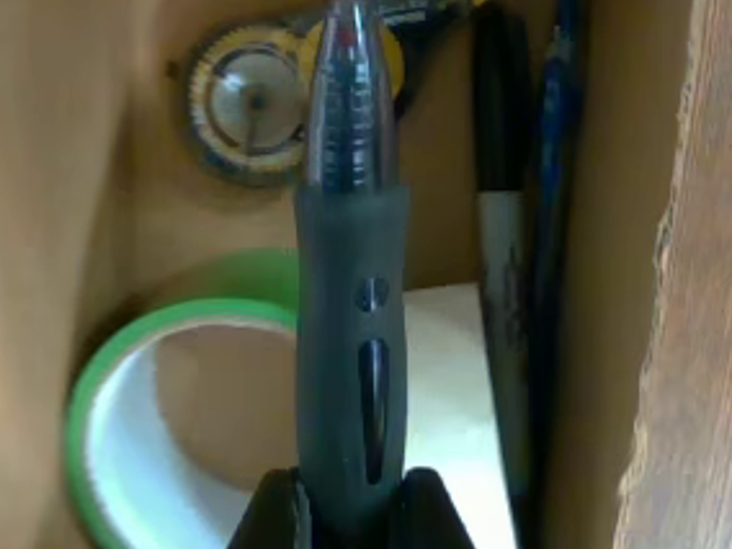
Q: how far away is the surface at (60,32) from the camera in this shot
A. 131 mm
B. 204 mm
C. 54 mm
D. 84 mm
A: B. 204 mm
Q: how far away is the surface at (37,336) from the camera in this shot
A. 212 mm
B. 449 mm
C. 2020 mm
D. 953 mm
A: A. 212 mm
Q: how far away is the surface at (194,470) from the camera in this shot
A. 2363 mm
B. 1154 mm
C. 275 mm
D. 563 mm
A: C. 275 mm
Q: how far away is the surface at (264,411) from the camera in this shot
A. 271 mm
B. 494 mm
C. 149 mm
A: A. 271 mm
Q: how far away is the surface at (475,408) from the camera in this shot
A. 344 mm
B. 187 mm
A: B. 187 mm
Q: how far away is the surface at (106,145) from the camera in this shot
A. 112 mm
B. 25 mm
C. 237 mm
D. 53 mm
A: C. 237 mm
